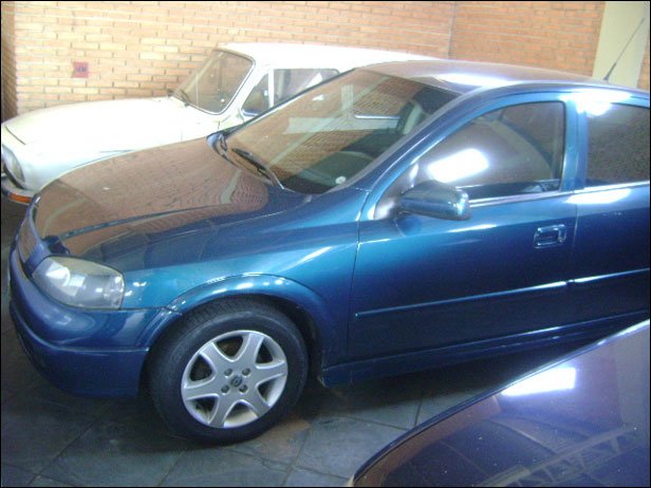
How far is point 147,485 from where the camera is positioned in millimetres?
2938

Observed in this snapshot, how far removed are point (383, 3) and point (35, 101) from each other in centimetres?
419

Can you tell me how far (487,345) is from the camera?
3.69 meters

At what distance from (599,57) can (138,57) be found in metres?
5.55

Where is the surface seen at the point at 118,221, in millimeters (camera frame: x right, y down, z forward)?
(-880, -97, 3248)

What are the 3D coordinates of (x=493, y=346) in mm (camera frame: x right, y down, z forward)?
(814, 501, 3705)

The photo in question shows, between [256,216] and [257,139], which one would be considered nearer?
[256,216]

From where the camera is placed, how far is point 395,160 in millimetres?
3369

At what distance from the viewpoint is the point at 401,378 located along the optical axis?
12.7 feet

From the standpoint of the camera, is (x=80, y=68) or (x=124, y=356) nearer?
(x=124, y=356)

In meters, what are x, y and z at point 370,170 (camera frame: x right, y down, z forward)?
(0.20, -0.33, 3.38)

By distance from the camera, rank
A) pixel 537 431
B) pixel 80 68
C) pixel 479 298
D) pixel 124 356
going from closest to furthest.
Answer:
1. pixel 537 431
2. pixel 124 356
3. pixel 479 298
4. pixel 80 68

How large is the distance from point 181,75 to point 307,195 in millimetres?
5510

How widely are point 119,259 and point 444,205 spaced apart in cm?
133

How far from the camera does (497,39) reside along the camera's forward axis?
10367mm

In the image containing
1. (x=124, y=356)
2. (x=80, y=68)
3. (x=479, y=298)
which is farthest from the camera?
(x=80, y=68)

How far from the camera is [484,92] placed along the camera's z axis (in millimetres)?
3594

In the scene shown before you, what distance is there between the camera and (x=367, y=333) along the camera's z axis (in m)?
3.35

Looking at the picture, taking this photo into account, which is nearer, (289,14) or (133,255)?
(133,255)

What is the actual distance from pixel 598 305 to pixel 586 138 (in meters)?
0.86

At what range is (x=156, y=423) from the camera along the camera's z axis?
3334 mm

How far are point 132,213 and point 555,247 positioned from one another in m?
1.98

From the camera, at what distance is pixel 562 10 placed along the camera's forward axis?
9.73 meters
